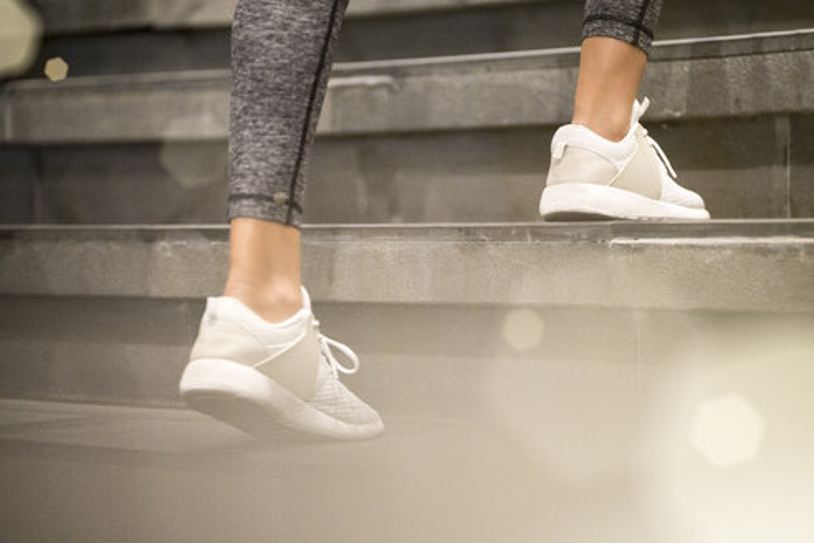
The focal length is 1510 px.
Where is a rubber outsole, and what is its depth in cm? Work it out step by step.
Location: (258, 403)
Edges: (181, 379), (381, 432)
Size in the image = sqrt((381 - 181)^2 + (432 - 379)^2) = 207 px
Real size: about 24.5 cm
Distance = focal length * real size / size in the image = 1510 * 24.5 / 207 = 178.7 cm
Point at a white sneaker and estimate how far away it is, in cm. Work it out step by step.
Location: (273, 374)
Edges: (194, 345), (381, 419)
Size in the image = sqrt((381 - 194)^2 + (419 - 345)^2) = 201 px
Real size: about 24.0 cm
Distance = focal length * real size / size in the image = 1510 * 24.0 / 201 = 180.3 cm
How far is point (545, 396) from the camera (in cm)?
198.9
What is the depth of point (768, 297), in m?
1.84
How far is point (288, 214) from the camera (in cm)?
178.9
